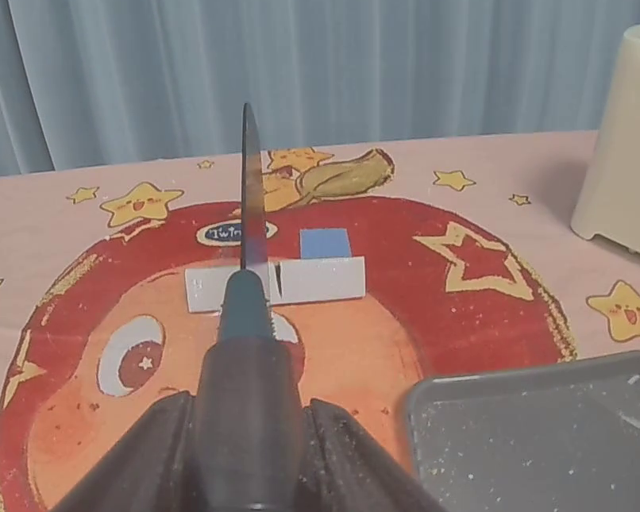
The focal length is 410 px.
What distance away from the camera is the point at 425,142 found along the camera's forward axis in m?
0.466

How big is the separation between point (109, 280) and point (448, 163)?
344mm

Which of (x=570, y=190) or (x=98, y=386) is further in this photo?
(x=570, y=190)

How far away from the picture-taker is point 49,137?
836 millimetres

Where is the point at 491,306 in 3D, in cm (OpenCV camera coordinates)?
(11.1, 3.4, 26.5)

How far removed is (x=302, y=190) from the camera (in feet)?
1.272

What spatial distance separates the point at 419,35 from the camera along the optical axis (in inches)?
33.90

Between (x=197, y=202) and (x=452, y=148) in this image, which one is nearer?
(x=197, y=202)

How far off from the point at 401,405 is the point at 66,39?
988mm

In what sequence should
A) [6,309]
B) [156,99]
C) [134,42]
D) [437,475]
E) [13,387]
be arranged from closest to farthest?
[437,475]
[13,387]
[6,309]
[134,42]
[156,99]

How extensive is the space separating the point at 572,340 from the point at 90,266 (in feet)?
1.133

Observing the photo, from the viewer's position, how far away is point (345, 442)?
0.259 feet

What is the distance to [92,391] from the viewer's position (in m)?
0.212

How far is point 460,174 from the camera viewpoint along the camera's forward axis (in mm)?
404

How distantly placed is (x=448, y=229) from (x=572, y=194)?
0.481 feet

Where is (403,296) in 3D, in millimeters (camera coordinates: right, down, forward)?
(55, 27, 276)

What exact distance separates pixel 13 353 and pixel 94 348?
0.194 ft

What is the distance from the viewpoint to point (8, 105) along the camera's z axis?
787 mm

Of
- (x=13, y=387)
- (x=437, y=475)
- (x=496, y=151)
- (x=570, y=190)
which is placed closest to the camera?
(x=437, y=475)

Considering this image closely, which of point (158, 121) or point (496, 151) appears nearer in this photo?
point (496, 151)

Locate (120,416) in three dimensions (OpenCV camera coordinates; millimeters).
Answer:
(-104, 90, 202)

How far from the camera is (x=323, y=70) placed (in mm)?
868

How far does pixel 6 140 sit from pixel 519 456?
119.6 cm
